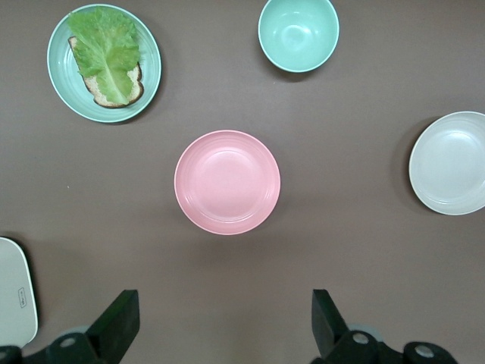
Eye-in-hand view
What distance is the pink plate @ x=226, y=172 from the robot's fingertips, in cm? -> Distance is 41.3 centimetres.
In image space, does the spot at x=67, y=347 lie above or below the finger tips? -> In the shot, the spot at x=67, y=347 is below the finger tips.
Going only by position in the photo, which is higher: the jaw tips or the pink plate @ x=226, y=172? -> The pink plate @ x=226, y=172 is higher in the photo.
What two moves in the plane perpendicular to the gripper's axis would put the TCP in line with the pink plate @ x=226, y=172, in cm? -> You'd move 2.6 centimetres left and 5.1 centimetres up.
